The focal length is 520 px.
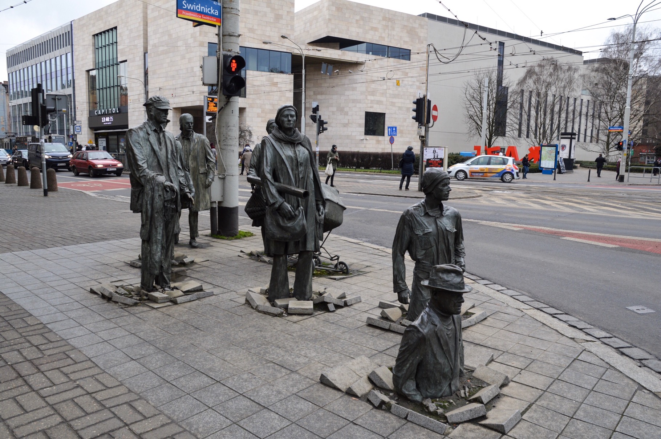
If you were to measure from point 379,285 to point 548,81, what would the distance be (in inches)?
2288

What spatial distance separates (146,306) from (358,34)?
49.4 m

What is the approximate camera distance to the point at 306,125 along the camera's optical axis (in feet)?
172

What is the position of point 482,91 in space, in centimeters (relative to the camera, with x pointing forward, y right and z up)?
(5531, 1623, 1369)

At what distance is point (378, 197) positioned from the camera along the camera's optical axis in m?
19.5

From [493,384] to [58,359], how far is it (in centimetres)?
331

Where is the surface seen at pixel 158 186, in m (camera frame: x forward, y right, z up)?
(5.58, -1.86, 0.36)

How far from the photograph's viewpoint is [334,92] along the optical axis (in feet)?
170

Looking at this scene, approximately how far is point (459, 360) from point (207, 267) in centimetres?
469

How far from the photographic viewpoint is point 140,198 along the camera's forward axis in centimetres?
577

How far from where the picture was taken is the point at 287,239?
5215mm

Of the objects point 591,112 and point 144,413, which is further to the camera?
point 591,112

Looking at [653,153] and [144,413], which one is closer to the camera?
[144,413]

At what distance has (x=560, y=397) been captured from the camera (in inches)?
142

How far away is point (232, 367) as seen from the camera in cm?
396

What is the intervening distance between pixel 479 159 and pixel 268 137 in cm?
2874

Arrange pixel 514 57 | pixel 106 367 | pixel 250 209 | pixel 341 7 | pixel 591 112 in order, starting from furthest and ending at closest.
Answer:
1. pixel 591 112
2. pixel 514 57
3. pixel 341 7
4. pixel 250 209
5. pixel 106 367

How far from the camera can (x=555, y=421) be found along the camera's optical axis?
3285 mm

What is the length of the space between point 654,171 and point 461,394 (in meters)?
47.1

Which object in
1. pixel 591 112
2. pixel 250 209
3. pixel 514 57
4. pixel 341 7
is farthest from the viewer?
pixel 591 112

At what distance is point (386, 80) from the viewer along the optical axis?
52.3 meters

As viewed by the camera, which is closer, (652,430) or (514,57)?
(652,430)

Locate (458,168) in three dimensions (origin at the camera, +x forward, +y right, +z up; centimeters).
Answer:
(3278, 808, 322)
